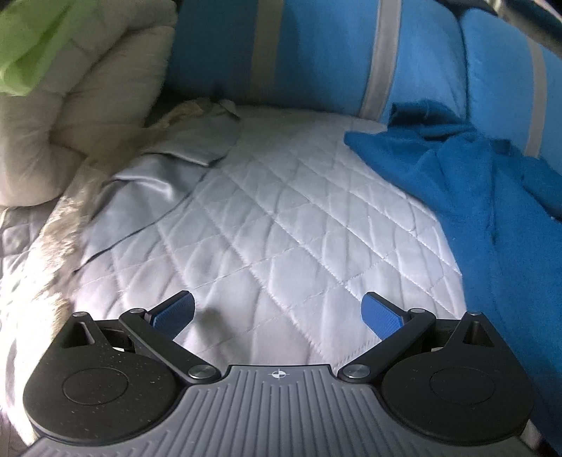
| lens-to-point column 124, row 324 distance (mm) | 80 |
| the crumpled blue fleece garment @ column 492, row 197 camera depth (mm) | 192 |
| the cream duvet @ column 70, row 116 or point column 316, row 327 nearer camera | point column 316, row 327 |
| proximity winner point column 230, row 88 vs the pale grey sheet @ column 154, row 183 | pale grey sheet @ column 154, row 183 |
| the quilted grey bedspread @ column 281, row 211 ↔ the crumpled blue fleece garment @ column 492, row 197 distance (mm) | 212 |
